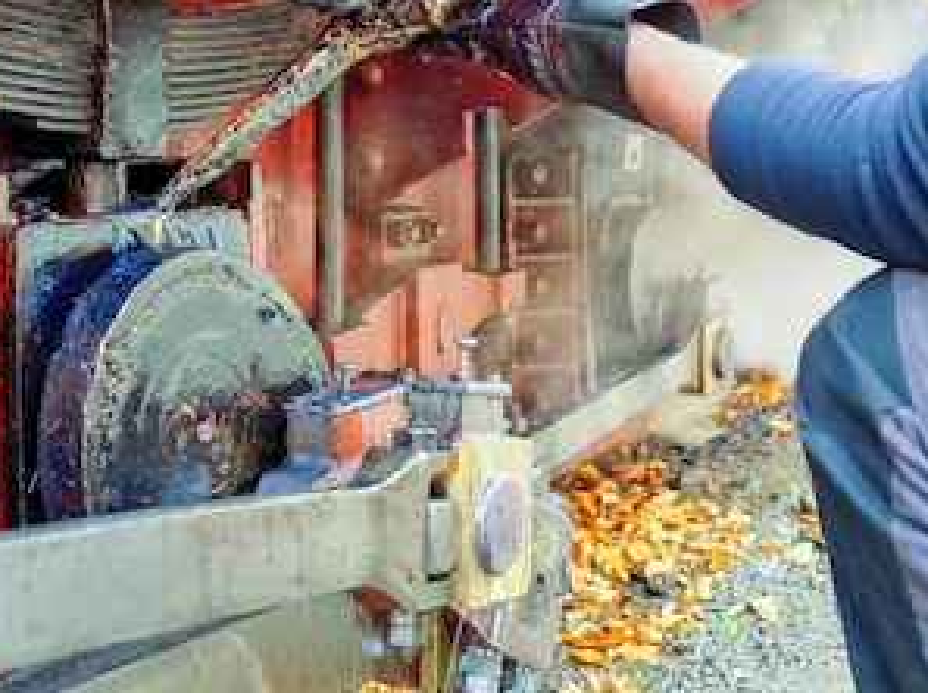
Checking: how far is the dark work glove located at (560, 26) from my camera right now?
The camera is 193cm from the dark work glove located at (560, 26).
